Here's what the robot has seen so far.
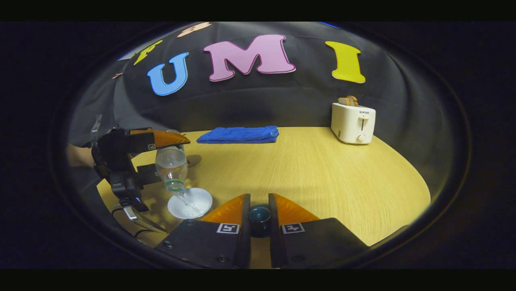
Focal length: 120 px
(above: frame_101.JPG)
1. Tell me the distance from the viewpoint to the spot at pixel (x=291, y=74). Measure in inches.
15.0
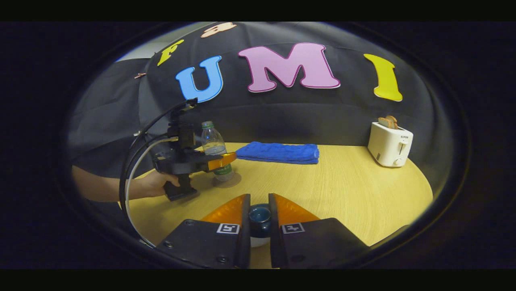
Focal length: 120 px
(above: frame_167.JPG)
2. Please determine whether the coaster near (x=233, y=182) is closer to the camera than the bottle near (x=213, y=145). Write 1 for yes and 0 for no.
0
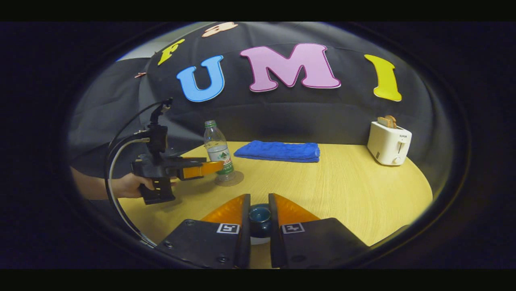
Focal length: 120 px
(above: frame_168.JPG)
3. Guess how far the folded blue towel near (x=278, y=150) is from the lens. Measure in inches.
20.0
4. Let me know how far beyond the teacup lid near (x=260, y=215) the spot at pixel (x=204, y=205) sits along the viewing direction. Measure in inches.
6.9
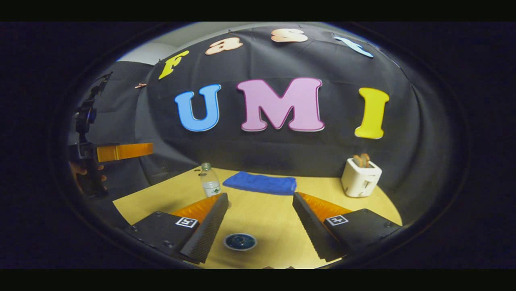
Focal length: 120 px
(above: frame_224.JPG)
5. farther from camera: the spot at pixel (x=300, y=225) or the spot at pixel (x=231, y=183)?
spot at pixel (x=231, y=183)
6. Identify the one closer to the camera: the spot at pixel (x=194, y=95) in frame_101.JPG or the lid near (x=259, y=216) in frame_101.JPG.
lid near (x=259, y=216) in frame_101.JPG
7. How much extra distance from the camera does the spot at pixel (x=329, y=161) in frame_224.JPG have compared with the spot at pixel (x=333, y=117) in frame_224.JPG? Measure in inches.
4.3
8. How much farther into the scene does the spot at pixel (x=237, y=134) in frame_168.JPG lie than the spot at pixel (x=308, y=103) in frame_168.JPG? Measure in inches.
9.3
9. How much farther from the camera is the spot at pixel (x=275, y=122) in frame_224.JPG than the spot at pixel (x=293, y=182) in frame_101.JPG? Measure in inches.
11.6
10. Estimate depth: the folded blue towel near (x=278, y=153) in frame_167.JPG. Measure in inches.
19.3
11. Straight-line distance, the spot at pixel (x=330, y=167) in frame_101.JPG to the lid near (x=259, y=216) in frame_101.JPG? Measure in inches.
9.4
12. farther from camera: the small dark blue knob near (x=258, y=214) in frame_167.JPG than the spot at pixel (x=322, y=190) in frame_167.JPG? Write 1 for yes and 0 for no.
0
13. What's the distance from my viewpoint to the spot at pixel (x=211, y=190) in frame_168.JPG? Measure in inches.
13.3
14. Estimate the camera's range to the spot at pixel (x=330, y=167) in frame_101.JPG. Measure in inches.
10.2
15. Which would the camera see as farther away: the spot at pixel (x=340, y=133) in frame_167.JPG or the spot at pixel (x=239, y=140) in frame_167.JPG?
spot at pixel (x=239, y=140) in frame_167.JPG
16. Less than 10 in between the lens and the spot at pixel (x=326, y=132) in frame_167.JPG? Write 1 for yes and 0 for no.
0
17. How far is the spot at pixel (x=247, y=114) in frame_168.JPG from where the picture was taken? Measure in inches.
22.5
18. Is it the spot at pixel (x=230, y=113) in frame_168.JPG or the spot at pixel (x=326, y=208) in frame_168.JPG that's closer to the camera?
spot at pixel (x=326, y=208) in frame_168.JPG
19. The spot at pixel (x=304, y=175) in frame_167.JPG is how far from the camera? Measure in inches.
13.9
